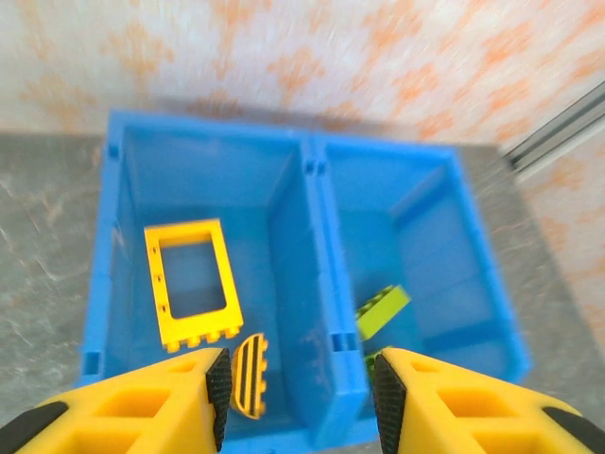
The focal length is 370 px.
- nearer item, the spot at (563, 253) vs the spot at (118, 320): spot at (118, 320)
- the spot at (500, 329) range from camera (centimeters): 29.5
- true distance the spot at (180, 397) to the spot at (563, 253) (centimeters): 64.6
- dist the spot at (492, 121) to the spot at (297, 241) (centimeters): 37.8
- the spot at (471, 15) depth (centimeters): 34.4
- depth reading for the spot at (492, 121) (centimeters): 51.4
